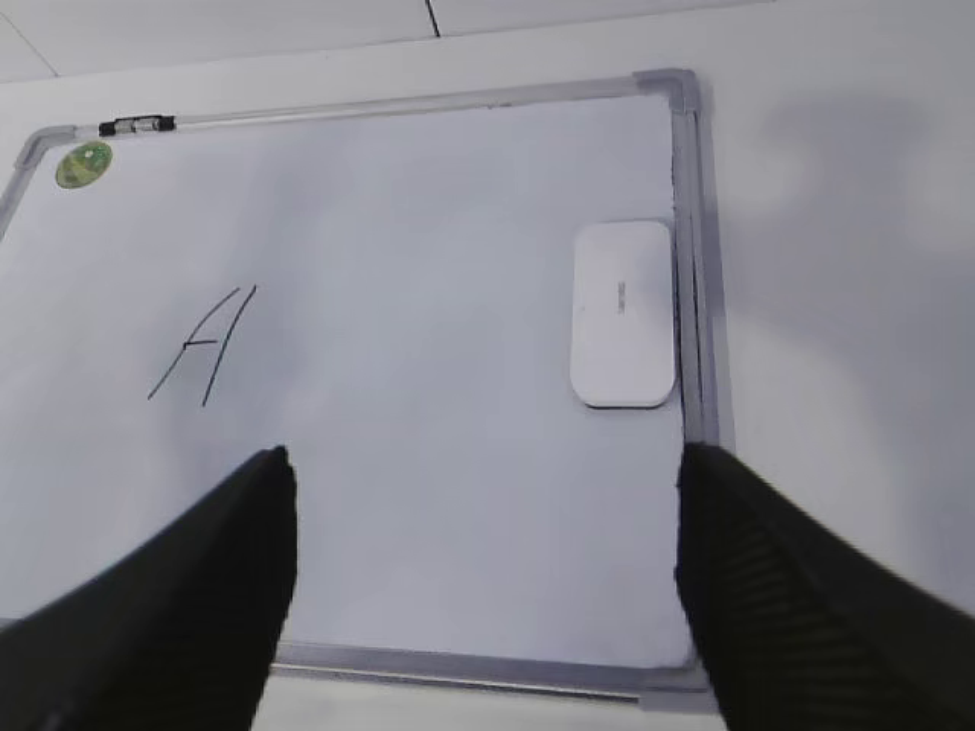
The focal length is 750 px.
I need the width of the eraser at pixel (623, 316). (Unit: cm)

The eraser at pixel (623, 316): about 6.1 centimetres.

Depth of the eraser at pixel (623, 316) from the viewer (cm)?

Estimated at 46.4 centimetres.

